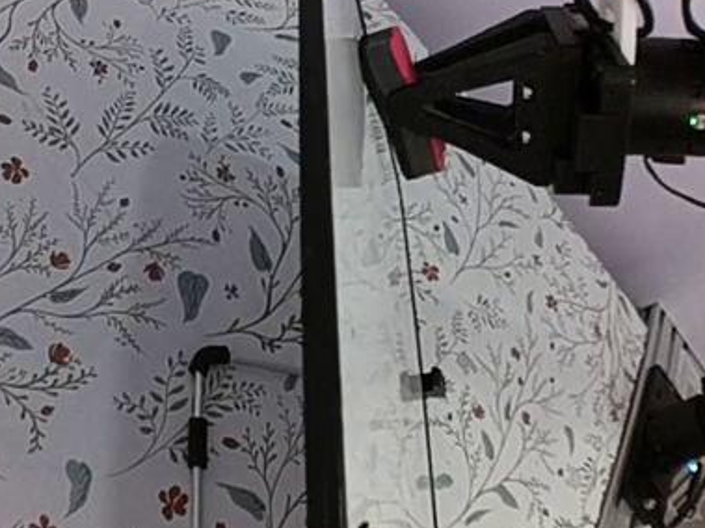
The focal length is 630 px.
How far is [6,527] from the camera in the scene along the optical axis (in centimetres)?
23.8

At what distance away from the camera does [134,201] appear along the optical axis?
0.36 m

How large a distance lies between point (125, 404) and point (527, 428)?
317mm

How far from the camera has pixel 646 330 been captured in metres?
0.70

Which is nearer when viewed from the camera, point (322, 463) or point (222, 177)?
point (322, 463)

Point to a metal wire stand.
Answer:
(199, 467)

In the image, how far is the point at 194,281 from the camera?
36.2 cm

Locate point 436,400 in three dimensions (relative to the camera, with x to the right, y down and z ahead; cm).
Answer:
(5.9, 9.6, 43.7)

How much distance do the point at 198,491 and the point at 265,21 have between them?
39.6 cm

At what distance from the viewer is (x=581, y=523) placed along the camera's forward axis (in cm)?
47.0

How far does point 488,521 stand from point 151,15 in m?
0.45

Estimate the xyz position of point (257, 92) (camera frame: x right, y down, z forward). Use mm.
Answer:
(-73, -133, 476)

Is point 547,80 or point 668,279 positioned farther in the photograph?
point 668,279

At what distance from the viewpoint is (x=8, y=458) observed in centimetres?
25.3

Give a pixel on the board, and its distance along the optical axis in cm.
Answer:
(322, 263), 11.0 cm

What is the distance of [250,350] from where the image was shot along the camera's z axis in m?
0.36

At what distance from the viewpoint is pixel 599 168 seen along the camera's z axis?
0.25 metres

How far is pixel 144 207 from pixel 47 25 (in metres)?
0.15

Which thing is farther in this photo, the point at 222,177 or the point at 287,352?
the point at 222,177
